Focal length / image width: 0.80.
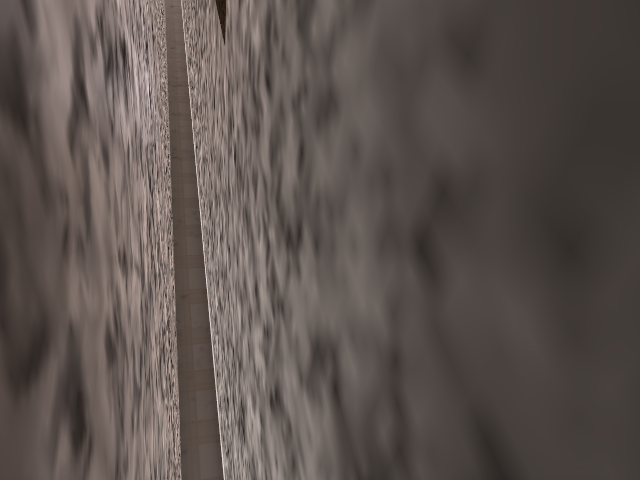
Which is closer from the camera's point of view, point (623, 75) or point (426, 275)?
point (623, 75)

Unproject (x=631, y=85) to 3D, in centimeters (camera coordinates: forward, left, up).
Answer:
(8.6, -5.2, 2.6)

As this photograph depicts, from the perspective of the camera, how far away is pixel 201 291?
1.682 m

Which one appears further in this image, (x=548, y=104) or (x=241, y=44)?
(x=241, y=44)

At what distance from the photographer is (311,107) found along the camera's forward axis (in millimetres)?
287

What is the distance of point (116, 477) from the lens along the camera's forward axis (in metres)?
0.188

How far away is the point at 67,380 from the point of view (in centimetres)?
11.9

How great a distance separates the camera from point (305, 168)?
308 mm

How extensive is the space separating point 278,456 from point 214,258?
801mm

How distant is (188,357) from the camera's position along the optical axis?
1503mm

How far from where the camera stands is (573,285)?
101 millimetres

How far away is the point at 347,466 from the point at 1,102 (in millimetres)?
226

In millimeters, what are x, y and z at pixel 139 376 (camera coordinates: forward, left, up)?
(296, 103, -78)

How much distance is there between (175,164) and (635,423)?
2.170 m

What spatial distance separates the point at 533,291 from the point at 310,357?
0.726ft

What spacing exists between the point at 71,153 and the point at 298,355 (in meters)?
0.244

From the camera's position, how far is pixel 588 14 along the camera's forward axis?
0.308 feet

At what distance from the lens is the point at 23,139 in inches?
3.70

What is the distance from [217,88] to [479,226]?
0.837 meters

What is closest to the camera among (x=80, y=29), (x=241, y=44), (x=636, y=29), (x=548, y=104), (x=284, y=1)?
(x=636, y=29)

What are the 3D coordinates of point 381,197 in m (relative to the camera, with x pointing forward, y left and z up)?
(0.194, -0.023, 0.016)

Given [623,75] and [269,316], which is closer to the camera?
[623,75]

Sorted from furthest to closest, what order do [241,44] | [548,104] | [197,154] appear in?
[197,154] → [241,44] → [548,104]
